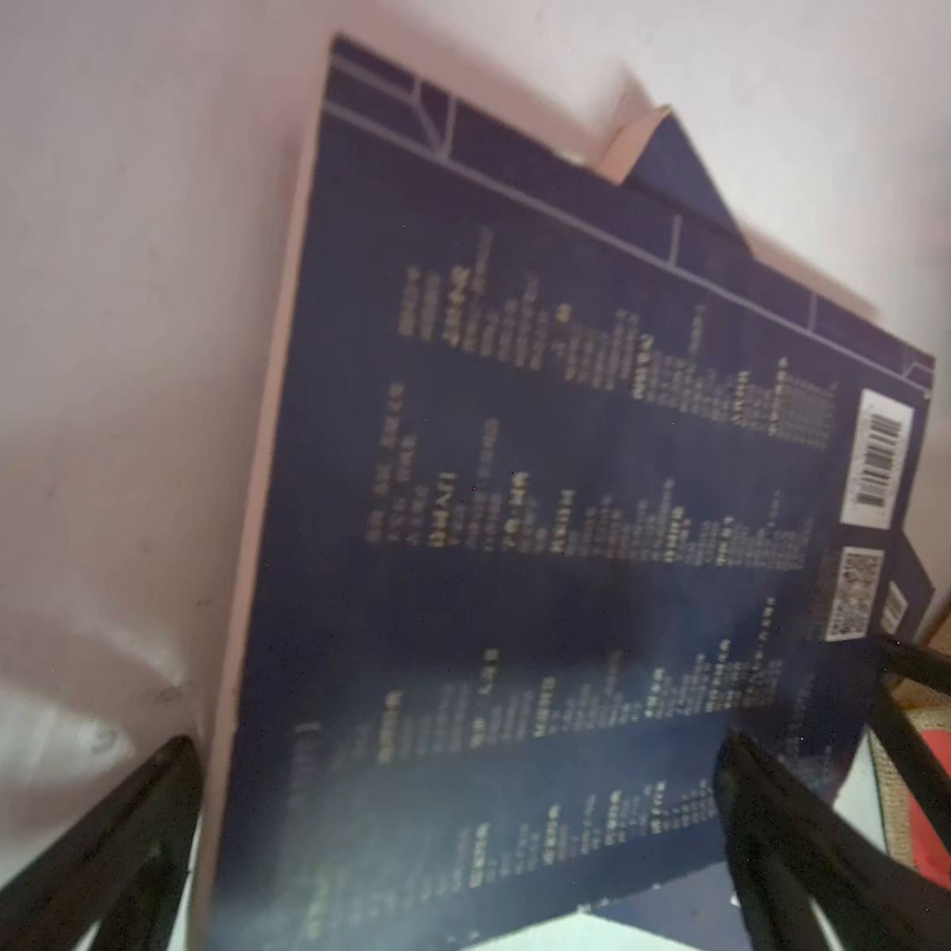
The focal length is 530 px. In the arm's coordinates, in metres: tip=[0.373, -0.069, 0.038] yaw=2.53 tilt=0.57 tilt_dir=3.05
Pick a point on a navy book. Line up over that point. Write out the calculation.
Navy book: at (585, 457)
Where the gripper would land: (450, 763)
Gap right in the picture ≈ 0.030 m
Gap up in the picture ≈ 0.050 m
Picture right, in the arm's axes = (cos(yaw), sin(yaw)) = (cos(2.53), sin(2.53)) = (-0.819, 0.574)
Picture up, in the arm's axes = (-sin(yaw), cos(yaw)) = (-0.574, -0.819)
Move = gap right × picture right + gap up × picture up = 0.030 × (-0.819, 0.574) + 0.050 × (-0.574, -0.819) = (-0.053, -0.024) m
New position = tip + move = (0.373, -0.069) + (-0.053, -0.024) = (0.320, -0.093) m
Distance to move = √((-0.053)² + (-0.024)²) = 0.058 m
Lined up to begin with (within 0.02 m)? 0.058 ≥ 0.02, so no
